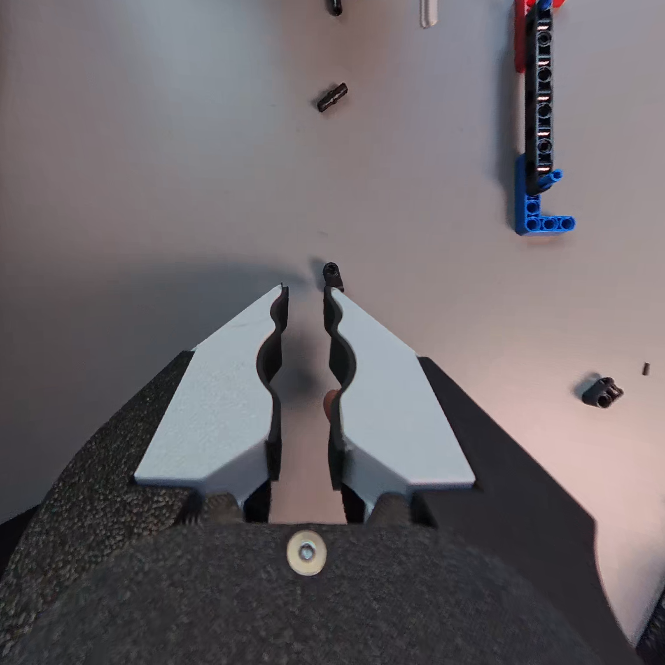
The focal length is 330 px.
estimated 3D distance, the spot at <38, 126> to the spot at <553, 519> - 25 centimeters.
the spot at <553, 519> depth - 6 centimeters.
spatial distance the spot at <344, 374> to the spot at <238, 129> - 14 centimeters.
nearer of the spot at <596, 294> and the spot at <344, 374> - The spot at <344, 374>.
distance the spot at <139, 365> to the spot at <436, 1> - 18 centimeters.
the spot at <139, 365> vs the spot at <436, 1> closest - The spot at <436, 1>.
